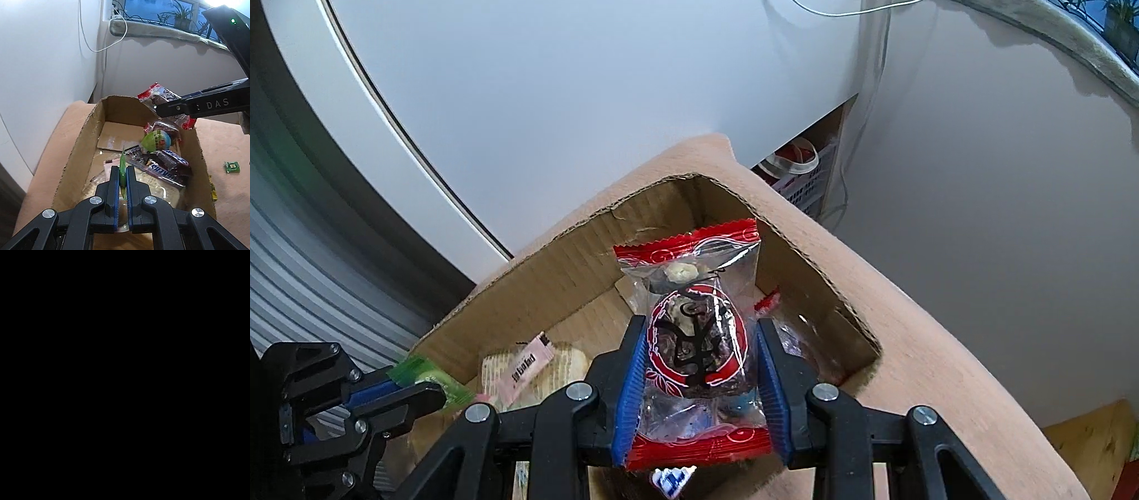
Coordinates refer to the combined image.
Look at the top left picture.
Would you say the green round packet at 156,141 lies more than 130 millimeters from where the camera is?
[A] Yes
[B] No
A
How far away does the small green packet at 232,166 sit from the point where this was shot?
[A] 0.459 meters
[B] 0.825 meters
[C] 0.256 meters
C
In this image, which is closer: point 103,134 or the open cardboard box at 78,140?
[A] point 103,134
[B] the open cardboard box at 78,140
B
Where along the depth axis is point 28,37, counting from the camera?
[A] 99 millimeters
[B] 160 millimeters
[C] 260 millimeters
B
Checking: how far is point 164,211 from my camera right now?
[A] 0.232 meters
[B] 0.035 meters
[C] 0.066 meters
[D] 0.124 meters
C
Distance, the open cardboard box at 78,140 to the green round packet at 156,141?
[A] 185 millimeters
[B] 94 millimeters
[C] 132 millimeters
C
